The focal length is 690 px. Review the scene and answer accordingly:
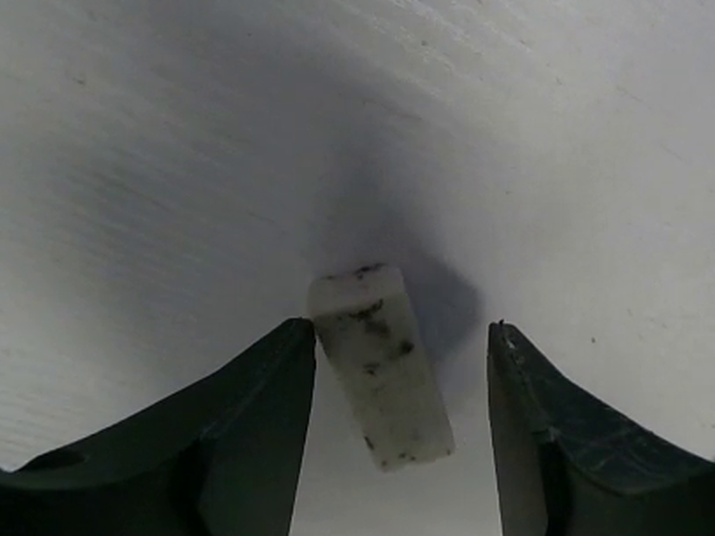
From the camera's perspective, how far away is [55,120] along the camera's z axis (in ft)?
0.42

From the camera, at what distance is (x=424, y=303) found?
0.512 ft

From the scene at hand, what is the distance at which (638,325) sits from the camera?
0.535 feet

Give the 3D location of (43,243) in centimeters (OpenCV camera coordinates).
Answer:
(-6.2, -0.5, 14.3)

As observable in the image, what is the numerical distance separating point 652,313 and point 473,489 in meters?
0.07

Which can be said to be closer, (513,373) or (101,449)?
(101,449)

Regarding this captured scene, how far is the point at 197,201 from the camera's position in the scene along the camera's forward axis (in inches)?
5.48

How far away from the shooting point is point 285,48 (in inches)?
4.81

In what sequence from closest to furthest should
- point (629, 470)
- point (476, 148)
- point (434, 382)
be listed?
point (629, 470), point (476, 148), point (434, 382)

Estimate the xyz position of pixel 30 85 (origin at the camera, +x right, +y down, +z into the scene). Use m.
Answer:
(-0.057, -0.032, 0.125)

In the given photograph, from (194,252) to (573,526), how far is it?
101 millimetres

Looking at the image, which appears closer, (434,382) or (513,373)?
(513,373)

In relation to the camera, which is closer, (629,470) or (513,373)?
(629,470)

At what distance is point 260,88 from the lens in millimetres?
126

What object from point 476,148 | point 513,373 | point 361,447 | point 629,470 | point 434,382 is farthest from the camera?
point 361,447

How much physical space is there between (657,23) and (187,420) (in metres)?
0.10

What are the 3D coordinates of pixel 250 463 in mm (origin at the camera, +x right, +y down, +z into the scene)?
(-16, 29, 104)

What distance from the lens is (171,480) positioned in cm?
7.5

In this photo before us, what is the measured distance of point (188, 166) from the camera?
135mm

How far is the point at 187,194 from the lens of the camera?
0.454 feet

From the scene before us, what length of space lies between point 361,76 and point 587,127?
46 millimetres

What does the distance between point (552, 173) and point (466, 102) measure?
0.080 feet

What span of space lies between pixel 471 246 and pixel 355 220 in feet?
0.09
